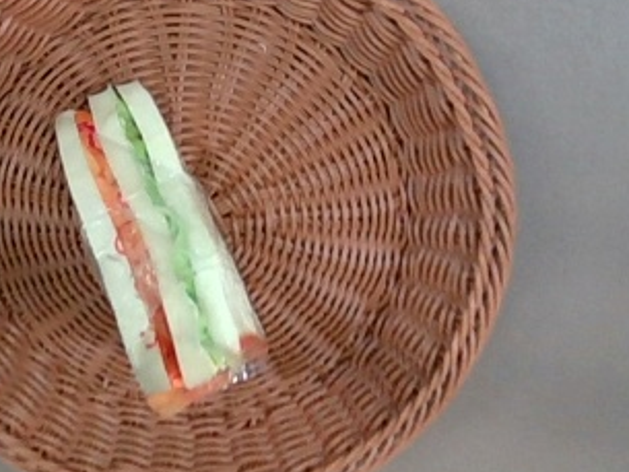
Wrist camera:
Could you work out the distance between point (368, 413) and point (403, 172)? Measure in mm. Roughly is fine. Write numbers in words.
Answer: One hundred twenty-one millimetres
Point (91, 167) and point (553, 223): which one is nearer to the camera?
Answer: Point (91, 167)
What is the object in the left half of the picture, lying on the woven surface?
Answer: It is a wrapped sandwich with orange-red and green fillings.
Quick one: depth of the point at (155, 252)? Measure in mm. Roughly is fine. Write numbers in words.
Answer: Three hundred seventeen millimetres
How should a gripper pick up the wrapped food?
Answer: Gently, by its long sides, without squashing it.
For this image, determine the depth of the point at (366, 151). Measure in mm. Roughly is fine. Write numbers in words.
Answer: Three hundred ninety-five millimetres
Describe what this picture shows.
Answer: A plastic-wrapped sandwich lies in a round brown wicker basket on a plain grey surface.
